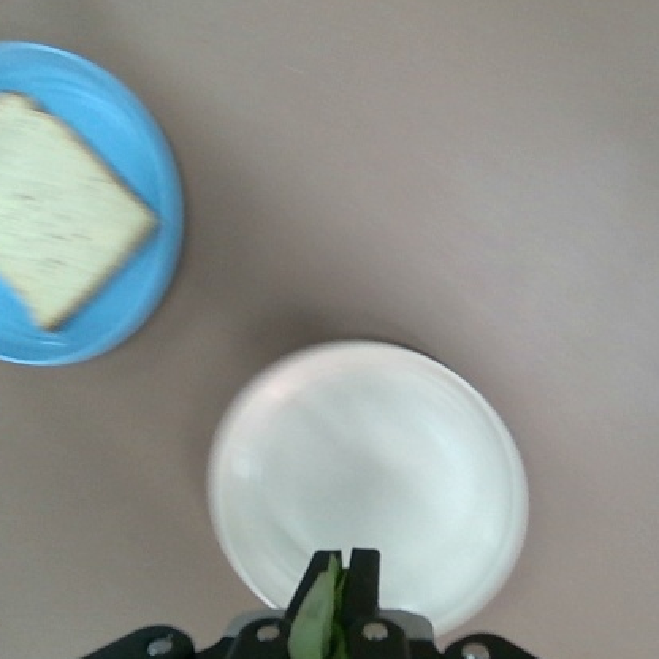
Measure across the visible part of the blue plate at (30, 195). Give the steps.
Real size ≈ 20.1 cm
Edge pixels: (23, 362), (38, 44)
Size in the image = sqrt((38 - 23)^2 + (362 - 44)^2) = 318 px
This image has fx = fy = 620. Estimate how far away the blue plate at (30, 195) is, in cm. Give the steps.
Distance from the camera = focal length * real size / size in the image = 620 * 20.1 / 318 = 39.2 cm
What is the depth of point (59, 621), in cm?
45.6
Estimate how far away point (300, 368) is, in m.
0.385
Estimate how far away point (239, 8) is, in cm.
38.2
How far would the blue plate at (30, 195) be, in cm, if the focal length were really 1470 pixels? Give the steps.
Distance from the camera = focal length * real size / size in the image = 1470 * 20.1 / 318 = 92.9 cm
